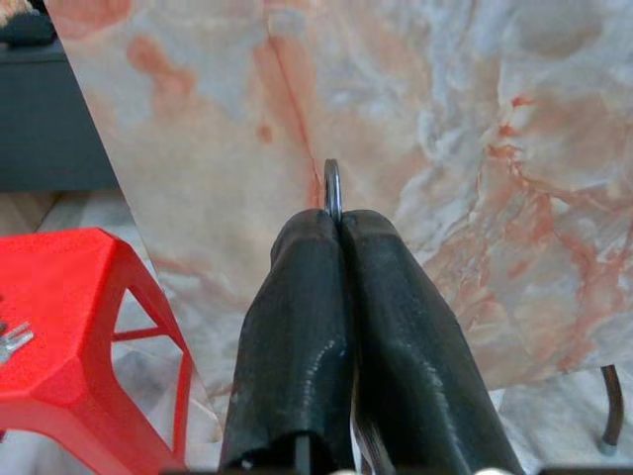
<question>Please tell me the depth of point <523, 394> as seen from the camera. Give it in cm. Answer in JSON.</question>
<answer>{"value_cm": 83.7}</answer>
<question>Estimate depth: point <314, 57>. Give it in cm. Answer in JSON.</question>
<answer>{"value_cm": 24.7}</answer>
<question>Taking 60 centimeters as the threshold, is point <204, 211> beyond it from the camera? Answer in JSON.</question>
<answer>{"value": false}</answer>
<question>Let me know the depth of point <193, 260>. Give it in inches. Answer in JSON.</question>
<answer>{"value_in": 12.8}</answer>
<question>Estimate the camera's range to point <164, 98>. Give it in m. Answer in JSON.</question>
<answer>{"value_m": 0.244}</answer>
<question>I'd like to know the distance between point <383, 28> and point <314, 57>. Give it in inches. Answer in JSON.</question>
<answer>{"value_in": 1.8}</answer>
